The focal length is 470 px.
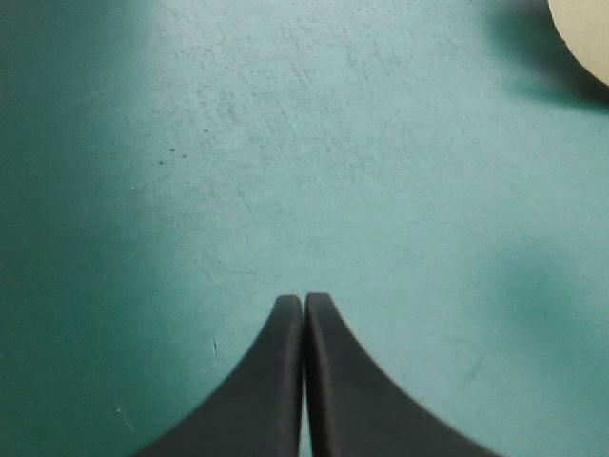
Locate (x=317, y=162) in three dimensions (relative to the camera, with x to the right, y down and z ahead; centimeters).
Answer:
(1.2, -3.2, 34.6)

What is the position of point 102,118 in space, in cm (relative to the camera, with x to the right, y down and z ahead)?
(-15.0, -6.6, 35.9)

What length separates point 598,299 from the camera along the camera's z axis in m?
0.293

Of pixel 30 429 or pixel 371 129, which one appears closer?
pixel 30 429

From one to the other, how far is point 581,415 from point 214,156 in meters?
0.275

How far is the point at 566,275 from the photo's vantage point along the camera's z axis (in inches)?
11.86

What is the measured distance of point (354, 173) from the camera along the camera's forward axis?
341 millimetres

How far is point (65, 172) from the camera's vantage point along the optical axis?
0.329 m

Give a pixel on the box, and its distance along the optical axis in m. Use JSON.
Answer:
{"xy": [582, 38], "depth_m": 0.374}

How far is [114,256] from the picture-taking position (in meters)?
0.295

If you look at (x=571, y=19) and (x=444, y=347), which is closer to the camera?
(x=444, y=347)

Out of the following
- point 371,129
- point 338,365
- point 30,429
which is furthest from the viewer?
point 371,129

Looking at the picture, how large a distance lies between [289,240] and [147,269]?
9.0 centimetres

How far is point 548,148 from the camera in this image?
36.4 centimetres

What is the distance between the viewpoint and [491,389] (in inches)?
10.21

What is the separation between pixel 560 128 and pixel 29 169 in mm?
398

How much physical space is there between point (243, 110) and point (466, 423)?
0.858 ft

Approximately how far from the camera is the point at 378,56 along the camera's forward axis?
1.371ft
